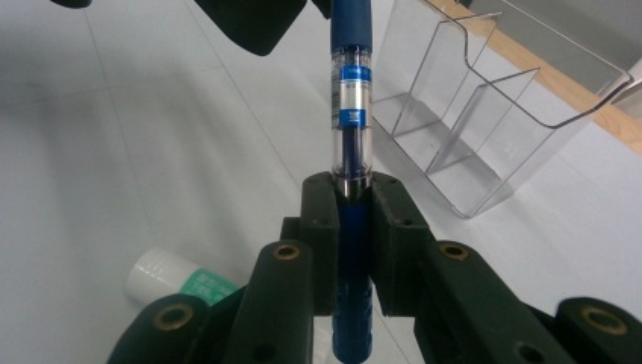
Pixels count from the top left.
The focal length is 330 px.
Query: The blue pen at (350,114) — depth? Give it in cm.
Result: 9.1
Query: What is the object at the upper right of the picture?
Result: A clear plastic holder with compartments
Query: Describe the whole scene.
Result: A black gripper holds a blue pen with a clear section over a white surface. A clear plastic holder with compartments stands at the upper right, and a white tube with a green label lies at the lower left, partly hidden by the gripper.
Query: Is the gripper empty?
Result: No, the gripper is holding something between its jaws.
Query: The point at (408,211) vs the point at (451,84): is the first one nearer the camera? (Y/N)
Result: Y
